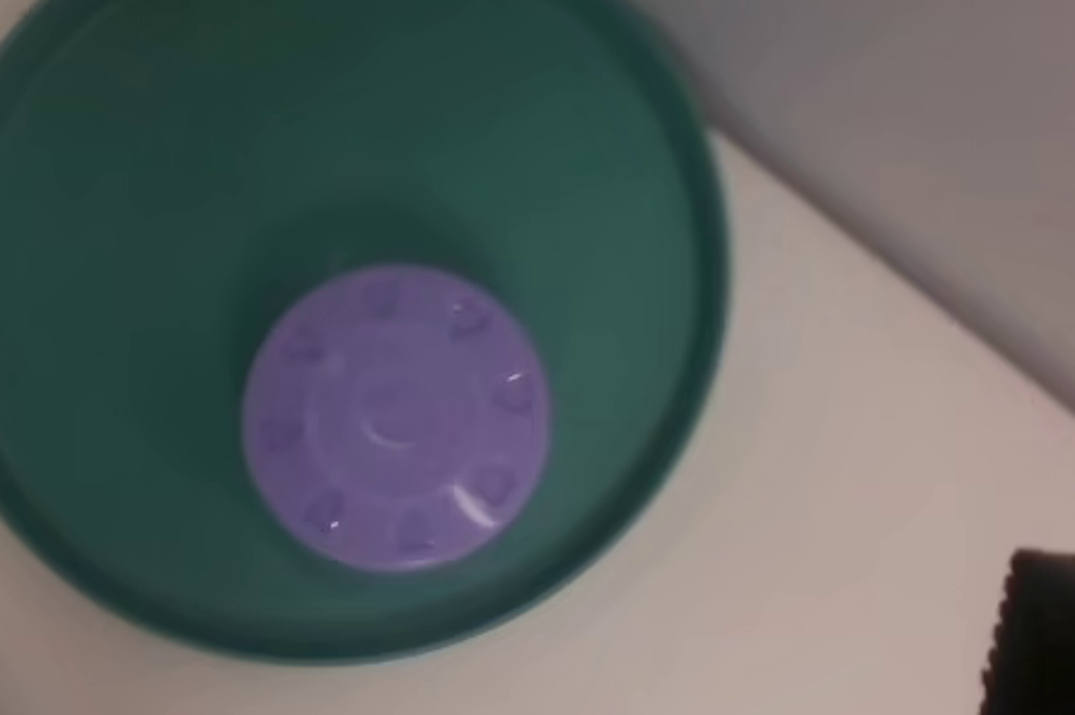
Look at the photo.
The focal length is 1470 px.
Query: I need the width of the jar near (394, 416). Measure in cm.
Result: 8.0 cm
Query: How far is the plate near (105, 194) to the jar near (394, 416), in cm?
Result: 11.0 cm
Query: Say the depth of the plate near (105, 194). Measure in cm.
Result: 42.1 cm
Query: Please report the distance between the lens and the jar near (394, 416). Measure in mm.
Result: 382 mm
